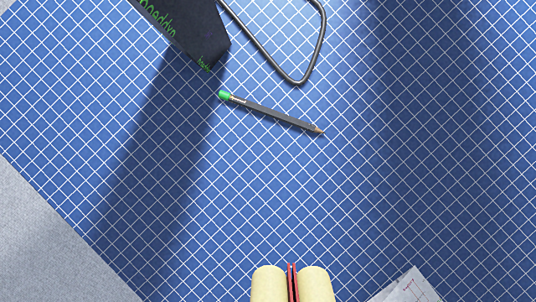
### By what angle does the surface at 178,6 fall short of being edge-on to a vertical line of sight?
~0°

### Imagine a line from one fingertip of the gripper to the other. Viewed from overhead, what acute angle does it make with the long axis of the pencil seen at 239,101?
~19°

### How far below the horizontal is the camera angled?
~88°

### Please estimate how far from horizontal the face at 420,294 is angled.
~21°

